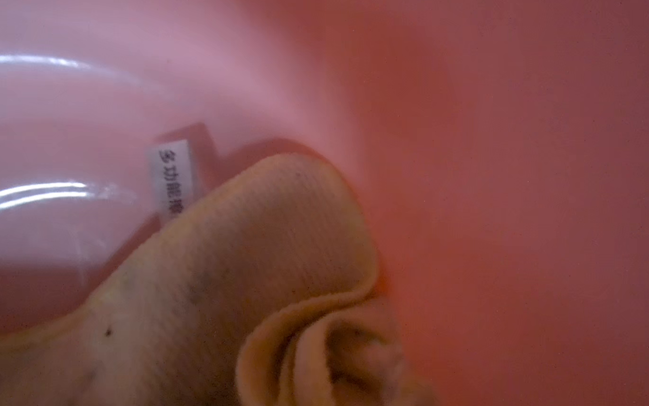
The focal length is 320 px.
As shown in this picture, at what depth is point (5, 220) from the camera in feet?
0.275

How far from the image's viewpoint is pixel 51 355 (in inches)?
3.34

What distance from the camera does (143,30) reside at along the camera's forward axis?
0.079 m

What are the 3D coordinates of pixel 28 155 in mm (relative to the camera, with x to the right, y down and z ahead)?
(-79, -12, 83)

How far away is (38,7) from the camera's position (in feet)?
0.237

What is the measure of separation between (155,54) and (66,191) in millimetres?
44

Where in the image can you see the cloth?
(176, 328)

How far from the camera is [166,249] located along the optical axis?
0.286 feet

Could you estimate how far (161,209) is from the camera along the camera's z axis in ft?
0.320

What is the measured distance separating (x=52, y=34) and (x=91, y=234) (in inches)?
1.98

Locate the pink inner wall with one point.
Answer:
[561,182]

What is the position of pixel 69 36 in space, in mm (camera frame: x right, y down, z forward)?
(-62, -37, 76)

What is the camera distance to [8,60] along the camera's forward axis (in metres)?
0.075

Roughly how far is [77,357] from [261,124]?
8.0 cm

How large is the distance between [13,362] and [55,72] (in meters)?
0.073

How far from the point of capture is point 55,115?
0.083 metres
